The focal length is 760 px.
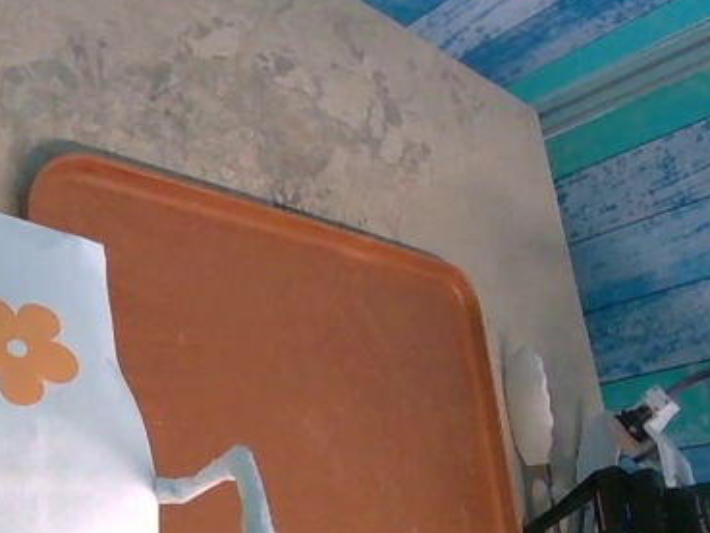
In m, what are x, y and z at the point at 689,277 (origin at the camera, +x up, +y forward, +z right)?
(-0.013, 0.809, 0.339)

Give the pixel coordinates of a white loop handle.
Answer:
(251, 510)

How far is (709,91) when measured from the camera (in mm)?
827

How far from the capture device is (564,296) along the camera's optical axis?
2.551 feet

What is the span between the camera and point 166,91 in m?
0.414

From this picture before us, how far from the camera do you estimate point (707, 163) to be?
0.818 meters

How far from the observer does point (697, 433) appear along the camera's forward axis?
78.0cm

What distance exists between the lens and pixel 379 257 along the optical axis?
521 millimetres

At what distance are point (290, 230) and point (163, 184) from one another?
0.099 metres

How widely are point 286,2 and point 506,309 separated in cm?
31.1

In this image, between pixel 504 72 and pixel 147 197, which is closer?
pixel 147 197

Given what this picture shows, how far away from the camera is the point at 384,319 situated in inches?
19.97

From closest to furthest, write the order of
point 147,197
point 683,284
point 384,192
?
point 147,197 → point 384,192 → point 683,284

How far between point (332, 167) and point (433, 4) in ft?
0.821

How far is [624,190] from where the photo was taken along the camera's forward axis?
864 mm

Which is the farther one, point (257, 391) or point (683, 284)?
point (683, 284)

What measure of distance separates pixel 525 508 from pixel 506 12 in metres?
0.441

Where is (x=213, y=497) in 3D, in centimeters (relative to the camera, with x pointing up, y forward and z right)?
(-10.9, 34.6, -6.7)
